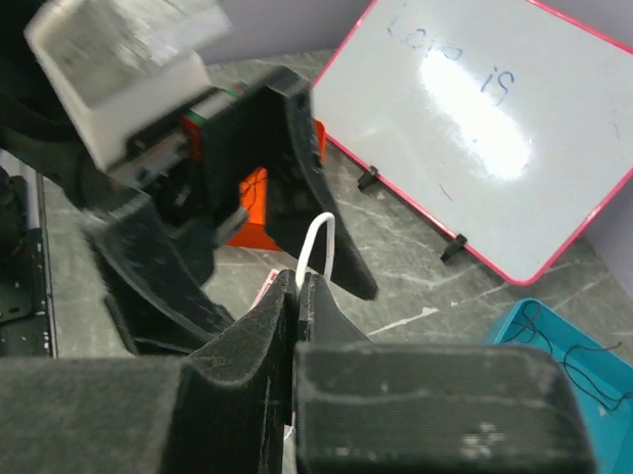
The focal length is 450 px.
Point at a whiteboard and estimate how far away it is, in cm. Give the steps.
Position in the image: (506, 113)
Endpoints: (414, 207), (564, 16)
Apparent span = sqrt((564 - 414)^2 + (207 - 16)^2) = 243 px
Physical span ≈ 29.7 cm
Depth = focal length * physical span / apparent span = 450 * 29.7 / 243 = 55.0 cm
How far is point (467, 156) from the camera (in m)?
0.577
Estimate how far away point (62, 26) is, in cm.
12.3
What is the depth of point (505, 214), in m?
0.552
